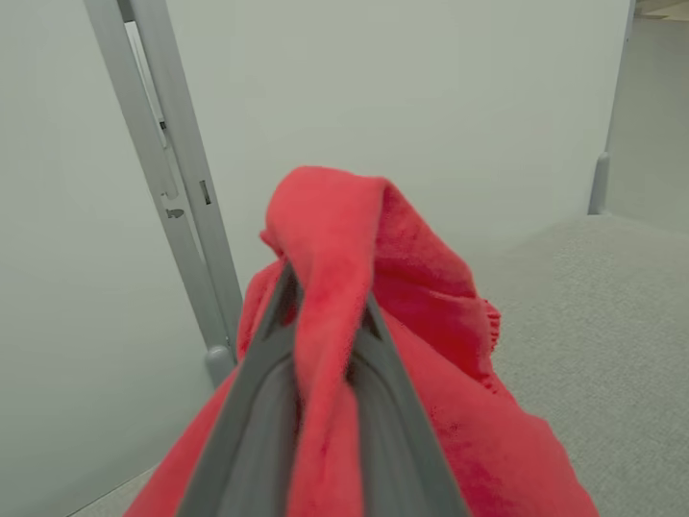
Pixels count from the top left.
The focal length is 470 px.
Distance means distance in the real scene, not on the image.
distance pixel (199, 145) to pixel (78, 428): 42.6 cm
Euclidean pixel (164, 359)–pixel (165, 311): 7.9 cm
nearer the camera, pixel (78, 428) or pixel (651, 92): Pixel (78, 428)
pixel (30, 75) distance from viewpoint: 44.4 cm
pixel (165, 311) camera distance: 63.9 cm
measured depth of pixel (164, 359): 66.7 cm
depth of pixel (684, 203): 198.7 cm
